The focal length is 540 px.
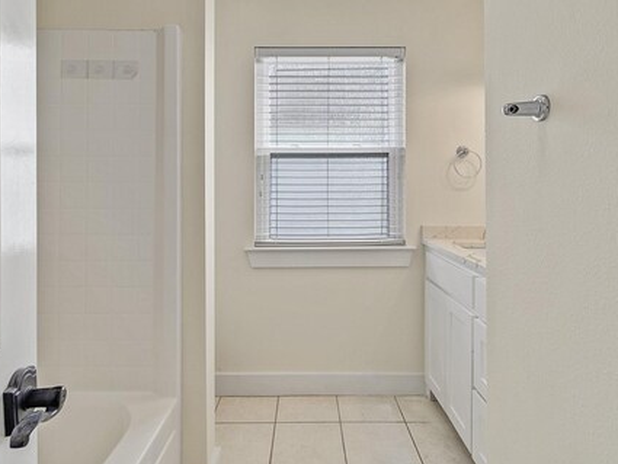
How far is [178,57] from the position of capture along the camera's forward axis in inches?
78.4

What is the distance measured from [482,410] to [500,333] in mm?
1140

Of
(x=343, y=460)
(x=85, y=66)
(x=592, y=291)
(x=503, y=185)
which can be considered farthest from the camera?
(x=343, y=460)

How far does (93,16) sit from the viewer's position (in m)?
2.00

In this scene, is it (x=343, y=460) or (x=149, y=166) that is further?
(x=343, y=460)

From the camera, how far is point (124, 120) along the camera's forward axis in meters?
2.01

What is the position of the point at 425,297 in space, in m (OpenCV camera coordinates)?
(0.68, 0.38, 3.16)

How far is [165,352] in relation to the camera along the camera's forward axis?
205cm

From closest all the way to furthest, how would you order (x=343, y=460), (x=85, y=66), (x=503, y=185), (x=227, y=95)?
(x=503, y=185) → (x=85, y=66) → (x=343, y=460) → (x=227, y=95)

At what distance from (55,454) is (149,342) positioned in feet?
1.59

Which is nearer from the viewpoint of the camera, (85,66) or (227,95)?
(85,66)

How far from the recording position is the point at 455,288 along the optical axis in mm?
2513

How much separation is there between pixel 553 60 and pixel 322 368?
2585mm

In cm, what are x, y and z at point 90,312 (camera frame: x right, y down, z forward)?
(-83, 30, 206)

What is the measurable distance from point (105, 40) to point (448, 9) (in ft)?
6.62

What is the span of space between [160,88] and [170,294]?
786 millimetres

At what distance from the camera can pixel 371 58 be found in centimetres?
313

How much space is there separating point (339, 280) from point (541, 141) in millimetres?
2302

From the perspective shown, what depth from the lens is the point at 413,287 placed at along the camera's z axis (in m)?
3.19

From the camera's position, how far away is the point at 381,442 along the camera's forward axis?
102 inches

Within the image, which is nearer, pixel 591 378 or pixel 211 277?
pixel 591 378

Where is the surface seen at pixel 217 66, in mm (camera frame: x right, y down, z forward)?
(-543, -983, 3113)

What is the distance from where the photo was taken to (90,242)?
2.04 metres
